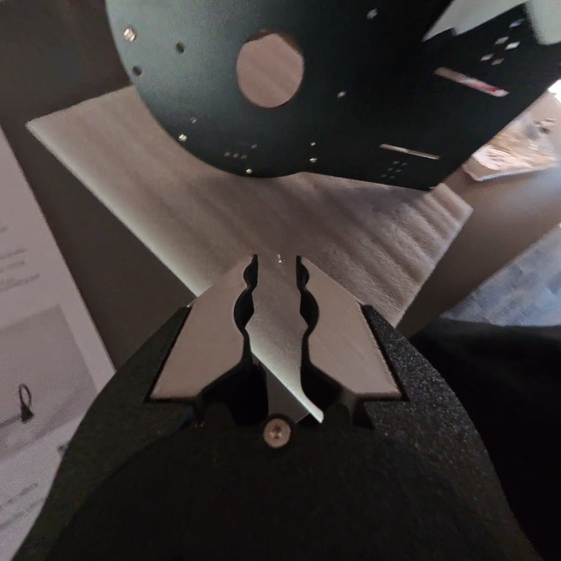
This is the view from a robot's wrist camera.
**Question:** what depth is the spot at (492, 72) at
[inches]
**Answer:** 6.2 inches

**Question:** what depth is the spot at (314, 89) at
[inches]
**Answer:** 6.0 inches

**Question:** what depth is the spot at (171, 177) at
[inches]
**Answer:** 7.5 inches

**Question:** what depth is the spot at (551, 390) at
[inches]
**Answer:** 5.2 inches

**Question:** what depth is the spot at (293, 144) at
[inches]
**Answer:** 7.4 inches

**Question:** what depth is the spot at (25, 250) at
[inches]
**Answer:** 6.1 inches

